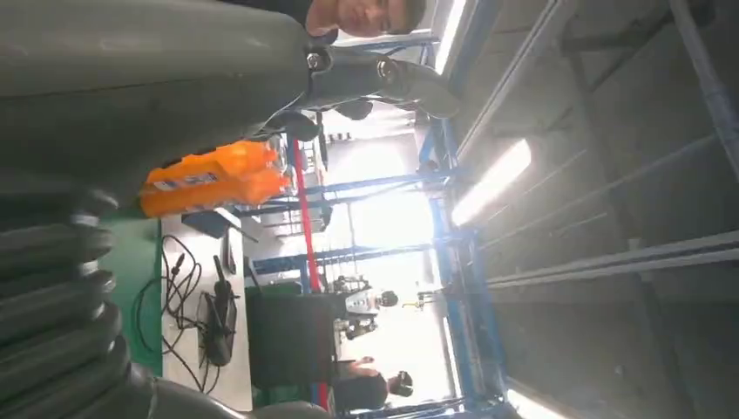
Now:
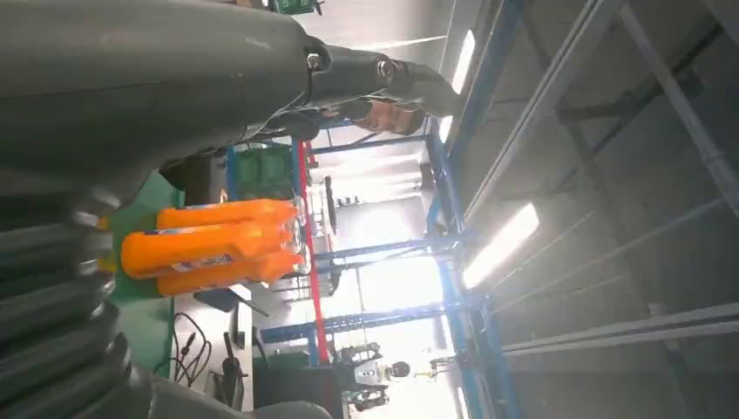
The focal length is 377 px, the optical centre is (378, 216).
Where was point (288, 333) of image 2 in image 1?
[281, 265]
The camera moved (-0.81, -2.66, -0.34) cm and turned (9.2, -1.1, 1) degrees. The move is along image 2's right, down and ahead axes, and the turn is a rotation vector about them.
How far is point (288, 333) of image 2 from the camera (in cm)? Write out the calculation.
Same point in image 1: (281, 265)
Lens distortion: small
Without the rotation = (281, 265) rotated by (-9.2, 1.1, -1) degrees = (287, 330)
Parallax in y = 330 - 333 = -3 px, too small to triangulate
Depth by eye: about 173.4 cm
